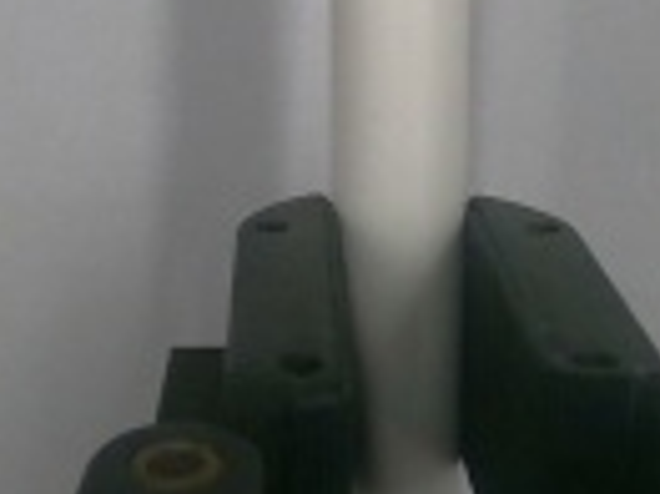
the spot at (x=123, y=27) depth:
13.0 centimetres
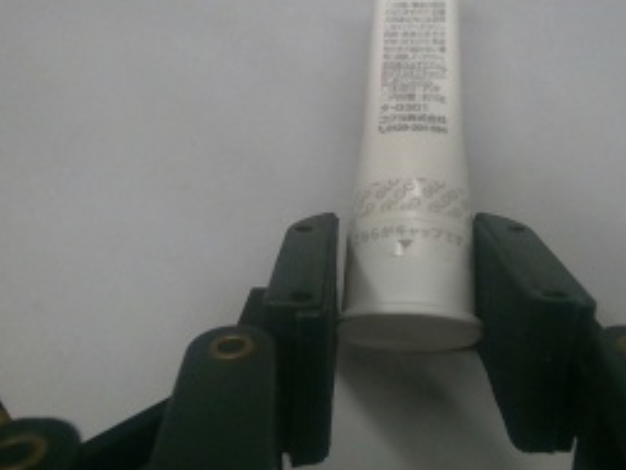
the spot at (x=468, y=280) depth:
8.1 centimetres
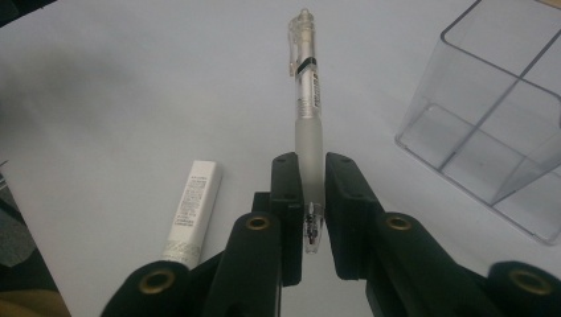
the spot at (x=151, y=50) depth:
32.1 centimetres
